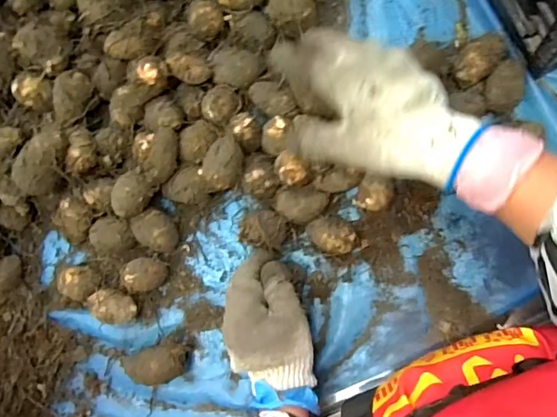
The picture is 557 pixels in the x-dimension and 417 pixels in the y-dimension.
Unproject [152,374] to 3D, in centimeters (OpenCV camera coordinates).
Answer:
(-12.3, 16.3, 48.3)

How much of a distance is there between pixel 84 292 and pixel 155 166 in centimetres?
15.2

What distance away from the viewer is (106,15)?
48.0 centimetres

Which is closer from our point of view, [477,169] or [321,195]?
[477,169]

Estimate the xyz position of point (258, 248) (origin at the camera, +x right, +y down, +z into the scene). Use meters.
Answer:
(-0.019, 0.038, 0.462)

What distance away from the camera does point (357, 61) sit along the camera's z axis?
38.0cm

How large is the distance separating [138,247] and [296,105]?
8.65 inches

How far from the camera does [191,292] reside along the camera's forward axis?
1.677 ft

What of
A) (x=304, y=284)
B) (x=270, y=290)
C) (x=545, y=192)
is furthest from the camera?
(x=304, y=284)

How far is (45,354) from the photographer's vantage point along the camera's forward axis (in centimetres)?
52.6

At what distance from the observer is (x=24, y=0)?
50.5 centimetres

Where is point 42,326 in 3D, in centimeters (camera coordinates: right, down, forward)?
(-25.1, 12.6, 53.1)

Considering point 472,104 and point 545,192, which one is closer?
point 545,192

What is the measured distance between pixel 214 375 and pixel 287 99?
286mm

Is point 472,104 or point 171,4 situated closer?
point 472,104

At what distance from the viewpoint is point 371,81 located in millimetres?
362

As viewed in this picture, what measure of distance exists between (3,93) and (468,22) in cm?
48.1

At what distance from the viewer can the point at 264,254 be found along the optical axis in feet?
1.51

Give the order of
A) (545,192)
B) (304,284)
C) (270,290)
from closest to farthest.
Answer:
1. (545,192)
2. (270,290)
3. (304,284)

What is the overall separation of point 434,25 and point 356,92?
18.3 cm

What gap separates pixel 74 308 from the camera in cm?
52.7

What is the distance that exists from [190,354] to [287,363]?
12.5 cm

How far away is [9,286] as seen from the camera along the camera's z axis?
53.8 centimetres
